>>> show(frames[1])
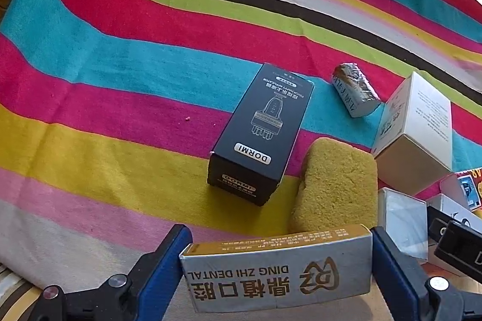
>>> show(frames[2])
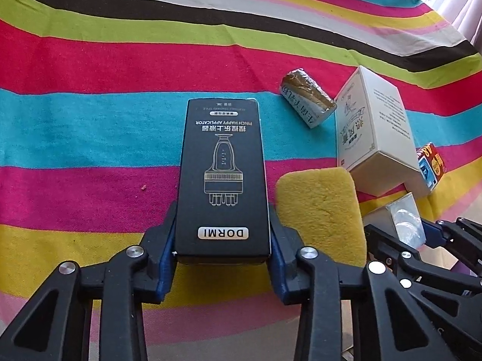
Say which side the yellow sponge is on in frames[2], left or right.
right

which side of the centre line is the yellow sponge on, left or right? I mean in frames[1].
right

